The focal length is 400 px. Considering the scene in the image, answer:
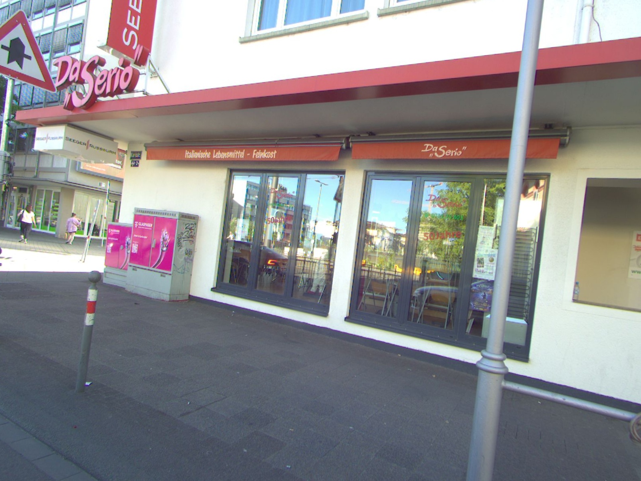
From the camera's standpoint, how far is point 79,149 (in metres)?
8.90

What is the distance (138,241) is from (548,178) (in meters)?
7.58

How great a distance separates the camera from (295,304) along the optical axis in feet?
22.8

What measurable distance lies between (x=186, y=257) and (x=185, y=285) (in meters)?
0.57

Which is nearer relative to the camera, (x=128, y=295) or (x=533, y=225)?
(x=533, y=225)

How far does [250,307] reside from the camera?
24.2ft

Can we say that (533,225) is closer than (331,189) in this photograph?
Yes

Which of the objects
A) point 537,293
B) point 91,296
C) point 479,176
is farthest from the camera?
point 91,296

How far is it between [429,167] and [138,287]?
245 inches

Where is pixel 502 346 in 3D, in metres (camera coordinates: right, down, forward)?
(2.45, 1.38, 5.26)

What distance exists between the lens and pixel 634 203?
246 inches

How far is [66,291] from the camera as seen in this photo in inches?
303

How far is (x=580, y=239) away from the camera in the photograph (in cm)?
483

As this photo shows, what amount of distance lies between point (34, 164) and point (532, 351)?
3161 centimetres

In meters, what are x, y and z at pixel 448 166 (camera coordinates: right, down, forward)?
(1.87, -1.05, 5.79)

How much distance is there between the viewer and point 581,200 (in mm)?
4926

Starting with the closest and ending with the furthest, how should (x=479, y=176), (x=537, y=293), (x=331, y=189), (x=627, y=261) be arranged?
(x=537, y=293)
(x=479, y=176)
(x=627, y=261)
(x=331, y=189)

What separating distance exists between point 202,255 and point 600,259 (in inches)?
285

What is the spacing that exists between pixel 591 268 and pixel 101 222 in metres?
27.9

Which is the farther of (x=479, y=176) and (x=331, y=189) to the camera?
(x=331, y=189)

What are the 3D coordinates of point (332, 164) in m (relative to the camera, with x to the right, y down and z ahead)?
(0.20, -1.24, 6.75)

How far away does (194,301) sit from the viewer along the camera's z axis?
817cm

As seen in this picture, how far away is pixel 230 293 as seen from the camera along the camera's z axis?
25.3ft
